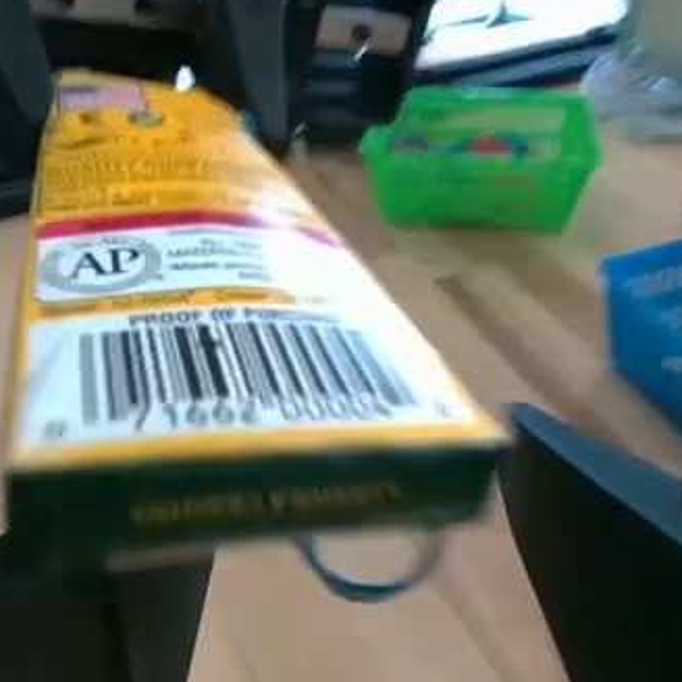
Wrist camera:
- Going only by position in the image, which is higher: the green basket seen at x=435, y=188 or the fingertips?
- the green basket seen at x=435, y=188
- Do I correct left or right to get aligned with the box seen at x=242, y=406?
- left
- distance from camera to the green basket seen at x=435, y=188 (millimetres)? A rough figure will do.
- 454 mm
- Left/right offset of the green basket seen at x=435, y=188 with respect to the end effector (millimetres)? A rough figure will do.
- right: 74 mm
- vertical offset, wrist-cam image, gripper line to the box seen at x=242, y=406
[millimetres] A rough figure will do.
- up: 32 mm
